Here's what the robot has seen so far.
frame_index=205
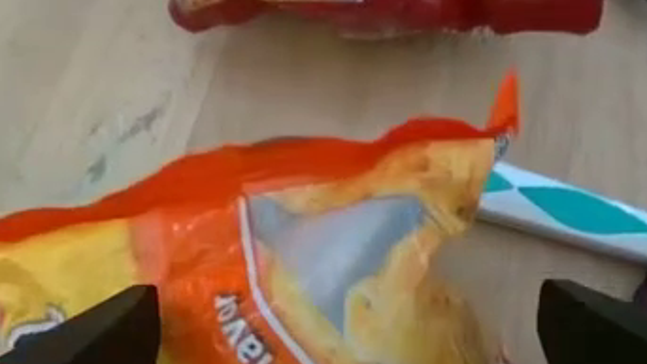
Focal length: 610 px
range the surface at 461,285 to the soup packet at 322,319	7 cm.
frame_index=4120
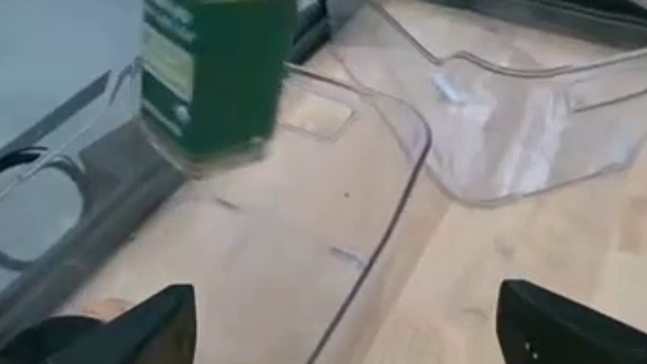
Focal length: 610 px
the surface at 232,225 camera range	37 cm.
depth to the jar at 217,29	21 cm.
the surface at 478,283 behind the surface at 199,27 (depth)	14 cm.
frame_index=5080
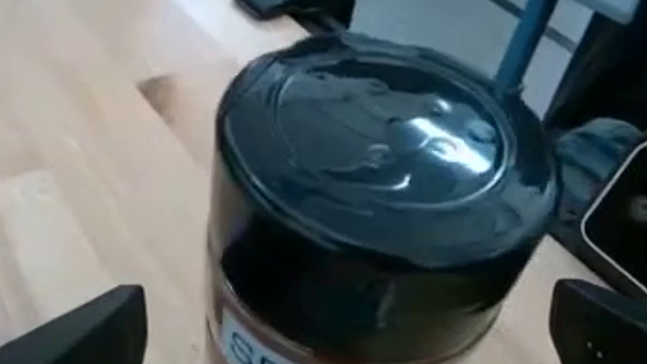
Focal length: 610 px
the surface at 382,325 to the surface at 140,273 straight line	12 cm.
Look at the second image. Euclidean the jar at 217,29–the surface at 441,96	18 cm.
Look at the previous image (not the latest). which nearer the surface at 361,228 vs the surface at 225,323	The surface at 225,323.
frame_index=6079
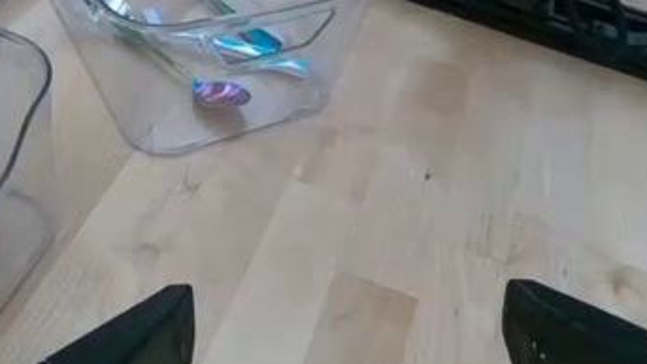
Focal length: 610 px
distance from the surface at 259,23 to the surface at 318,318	16 cm.
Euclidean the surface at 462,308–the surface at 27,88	25 cm.
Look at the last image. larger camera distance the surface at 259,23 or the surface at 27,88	The surface at 259,23.
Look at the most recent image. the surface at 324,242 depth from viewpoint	35 cm.
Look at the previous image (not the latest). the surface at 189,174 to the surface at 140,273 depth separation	3 cm.
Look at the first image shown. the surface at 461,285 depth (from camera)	16 cm.
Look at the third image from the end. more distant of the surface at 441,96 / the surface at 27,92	The surface at 27,92.
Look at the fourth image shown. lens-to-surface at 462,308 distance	34 cm.
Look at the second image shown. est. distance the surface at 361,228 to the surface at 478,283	7 cm.
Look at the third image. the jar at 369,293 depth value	7 cm.
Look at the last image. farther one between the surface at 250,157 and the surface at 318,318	The surface at 250,157.
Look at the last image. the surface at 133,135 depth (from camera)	37 cm.
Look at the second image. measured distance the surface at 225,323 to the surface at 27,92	180 cm.
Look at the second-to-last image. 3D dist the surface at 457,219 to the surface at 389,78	3 cm.
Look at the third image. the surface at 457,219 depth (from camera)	7 cm.
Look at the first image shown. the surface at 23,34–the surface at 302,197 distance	13 cm.
